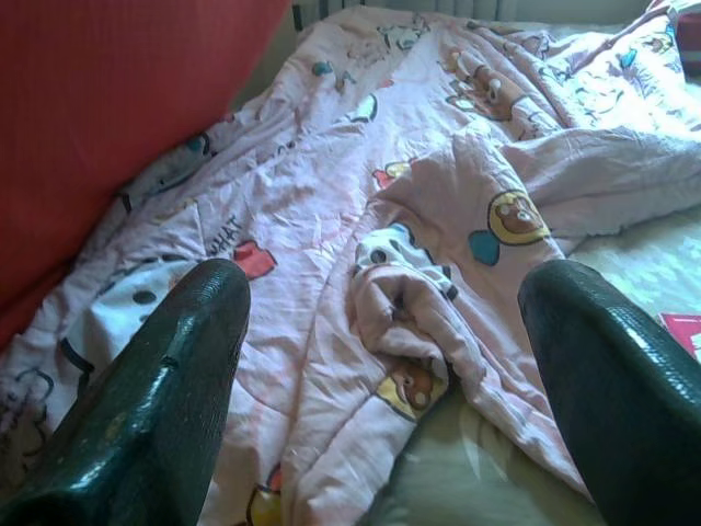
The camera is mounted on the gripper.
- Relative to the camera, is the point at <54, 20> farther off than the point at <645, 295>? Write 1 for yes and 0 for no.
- 0
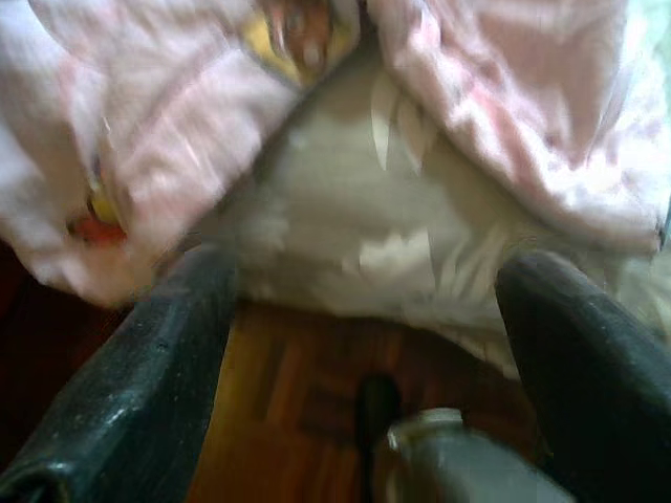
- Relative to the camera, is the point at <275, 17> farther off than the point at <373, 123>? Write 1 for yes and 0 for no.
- 0
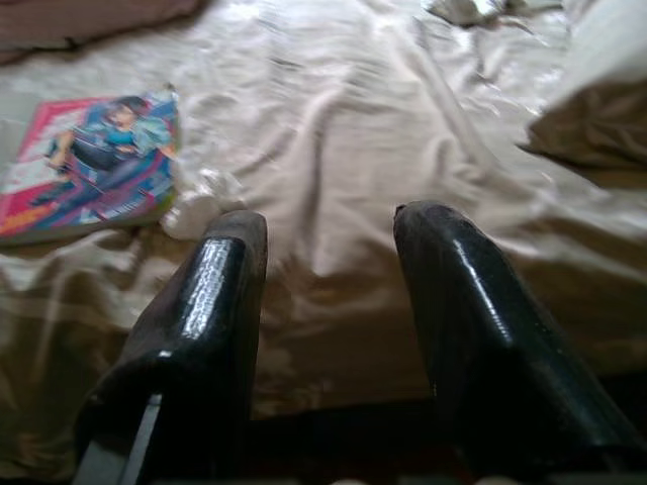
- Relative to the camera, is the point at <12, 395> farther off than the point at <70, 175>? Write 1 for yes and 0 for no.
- 0
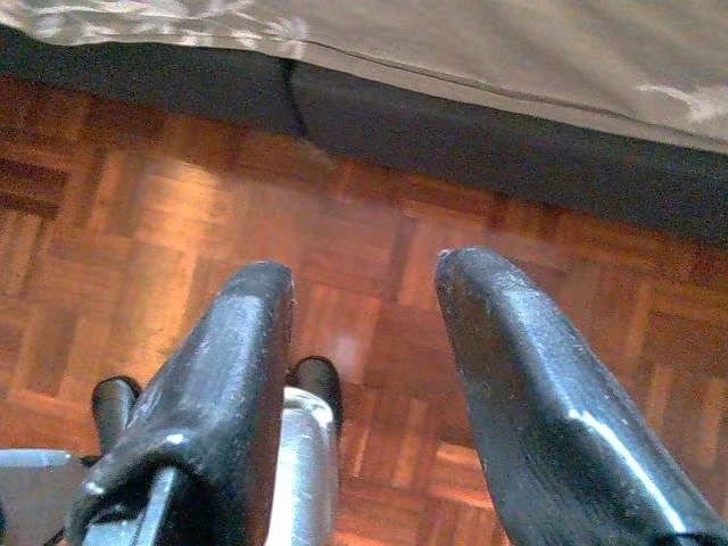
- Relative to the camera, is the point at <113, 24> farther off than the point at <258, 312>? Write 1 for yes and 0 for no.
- 1
